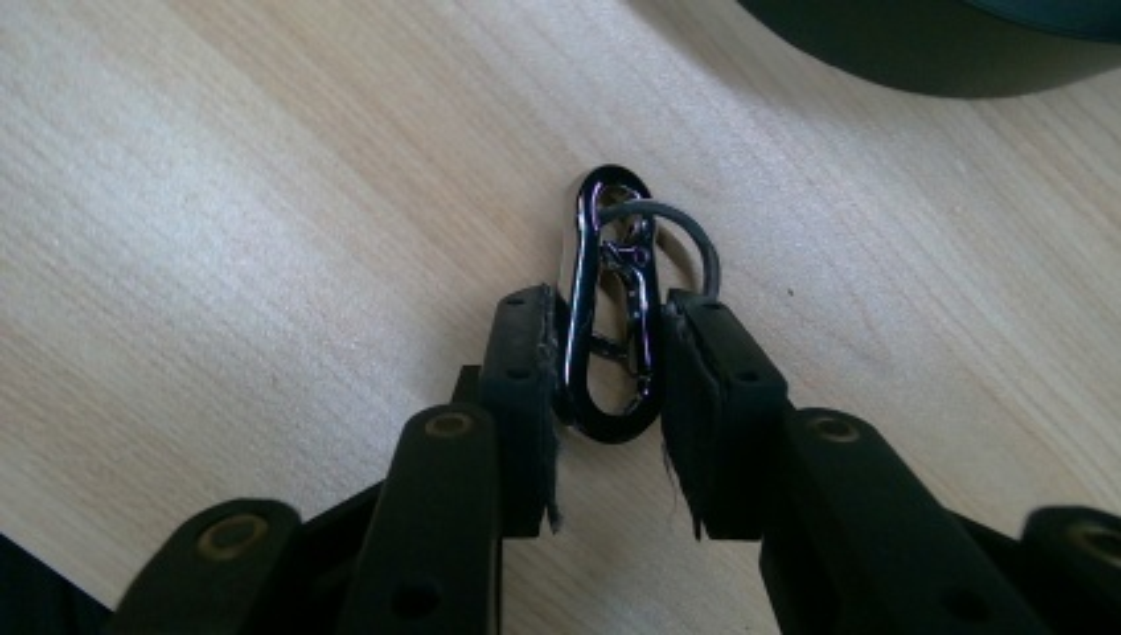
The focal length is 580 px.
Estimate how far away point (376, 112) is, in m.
0.103
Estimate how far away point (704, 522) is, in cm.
7.8
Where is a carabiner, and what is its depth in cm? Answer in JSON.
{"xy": [619, 255], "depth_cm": 9.1}
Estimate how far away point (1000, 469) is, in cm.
12.0
